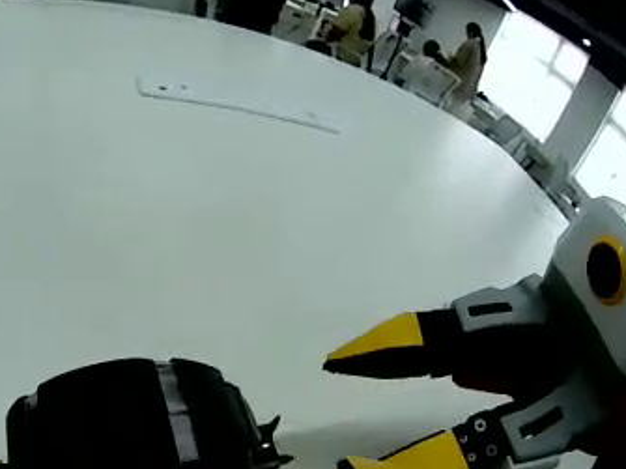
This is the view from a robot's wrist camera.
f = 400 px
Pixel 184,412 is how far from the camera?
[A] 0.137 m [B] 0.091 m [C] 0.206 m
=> [B] 0.091 m
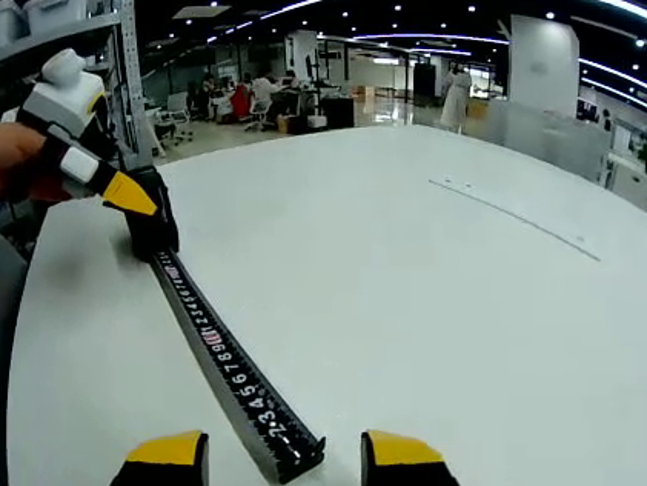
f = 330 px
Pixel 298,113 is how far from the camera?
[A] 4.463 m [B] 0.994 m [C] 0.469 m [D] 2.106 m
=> [A] 4.463 m
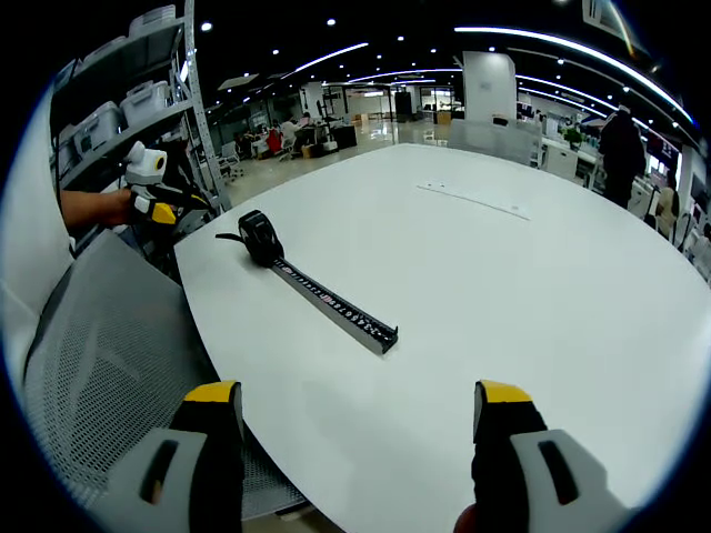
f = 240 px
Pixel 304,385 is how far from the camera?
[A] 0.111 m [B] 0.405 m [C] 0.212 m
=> [C] 0.212 m
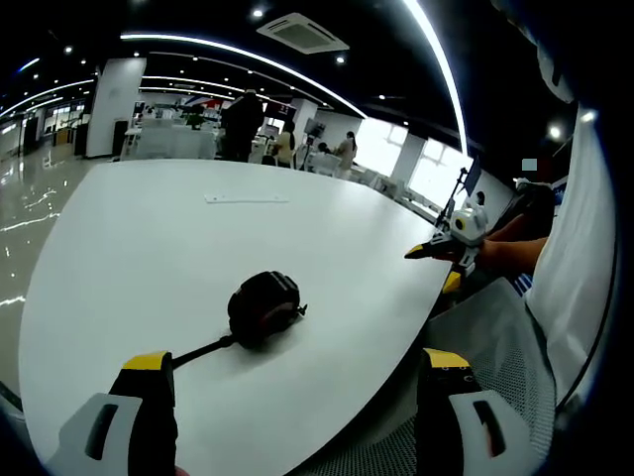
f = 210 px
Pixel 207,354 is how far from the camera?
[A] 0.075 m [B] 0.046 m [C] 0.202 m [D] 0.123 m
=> [C] 0.202 m
